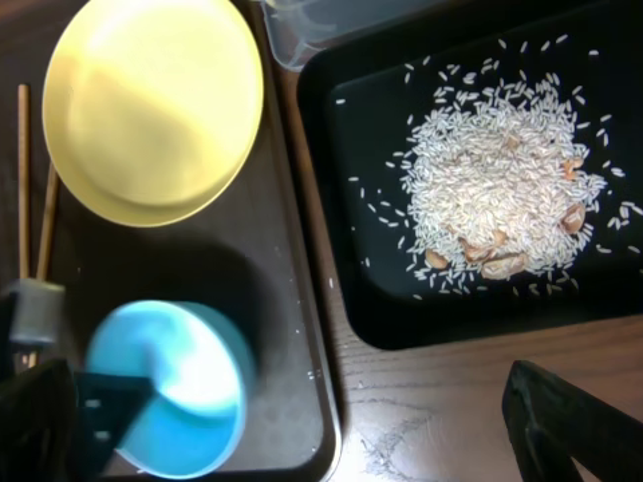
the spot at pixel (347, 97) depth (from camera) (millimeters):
299
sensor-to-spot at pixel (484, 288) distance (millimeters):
287
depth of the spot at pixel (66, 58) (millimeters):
324
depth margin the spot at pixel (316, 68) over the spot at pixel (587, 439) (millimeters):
214
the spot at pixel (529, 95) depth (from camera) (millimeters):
277
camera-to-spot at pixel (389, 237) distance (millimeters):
298
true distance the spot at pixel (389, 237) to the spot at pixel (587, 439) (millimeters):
227
